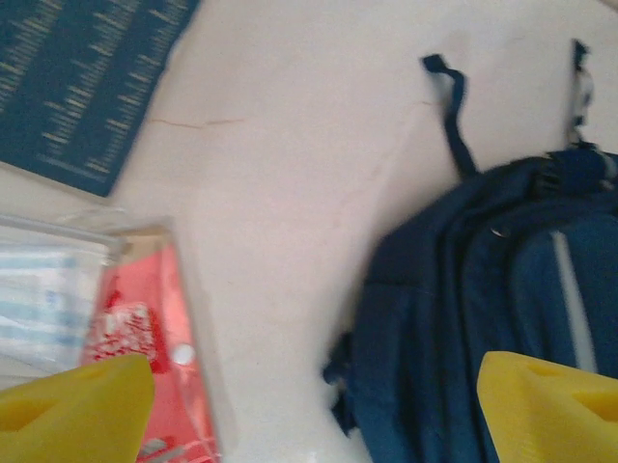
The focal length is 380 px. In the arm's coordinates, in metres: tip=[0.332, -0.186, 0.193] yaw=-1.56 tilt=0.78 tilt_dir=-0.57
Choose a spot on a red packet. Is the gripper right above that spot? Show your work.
Red packet: at (142, 318)
Spot straight below the gripper: (191, 322)
Gap right in the image ≈ -0.029 m
Gap up in the image ≈ 0.004 m
Image right, in the arm's axes = (cos(yaw), sin(yaw)) = (cos(-1.56), sin(-1.56)) = (0.011, -1.000)
Image up, in the arm's axes = (-sin(yaw), cos(yaw)) = (1.000, 0.011)
Move = gap right × image right + gap up × image up = -0.029 × (0.011, -1.000) + 0.004 × (1.000, 0.011) = (0.004, 0.029) m
Goal = tip + move = (0.332, -0.186) + (0.004, 0.029) = (0.336, -0.157) m
Distance to move = √(0.004² + 0.029²) = 0.029 m
Lined up (within 0.02 m)? 0.029 ≥ 0.02, so no
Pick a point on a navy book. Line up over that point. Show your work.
Navy book: at (82, 62)
Spot straight below the gripper: (191, 322)
Gap right in the image ≈ -0.071 m
Gap up in the image ≈ 0.156 m
Image right, in the arm's axes = (cos(yaw), sin(yaw)) = (cos(-1.56), sin(-1.56)) = (0.011, -1.000)
Image up, in the arm's axes = (-sin(yaw), cos(yaw)) = (1.000, 0.011)
Move = gap right × image right + gap up × image up = -0.071 × (0.011, -1.000) + 0.156 × (1.000, 0.011) = (0.155, 0.073) m
Goal = tip + move = (0.332, -0.186) + (0.155, 0.073) = (0.487, -0.113) m
Distance to move = √(0.155² + 0.073²) = 0.171 m
Lined up to begin with (within 0.02 m)? 0.171 ≥ 0.02, so no
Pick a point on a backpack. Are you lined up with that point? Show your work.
Backpack: at (505, 265)
Spot straight below the gripper: (191, 322)
Gap right in the image ≈ 0.204 m
Gap up in the image ≈ 0.036 m
Image right, in the arm's axes = (cos(yaw), sin(yaw)) = (cos(-1.56), sin(-1.56)) = (0.011, -1.000)
Image up, in the arm's axes = (-sin(yaw), cos(yaw)) = (1.000, 0.011)
Move = gap right × image right + gap up × image up = 0.204 × (0.011, -1.000) + 0.036 × (1.000, 0.011) = (0.038, -0.204) m
Goal = tip + move = (0.332, -0.186) + (0.038, -0.204) = (0.370, -0.390) m
Distance to move = √(0.038² + (-0.204)²) = 0.208 m
Lined up (within 0.02 m)? 0.208 ≥ 0.02, so no
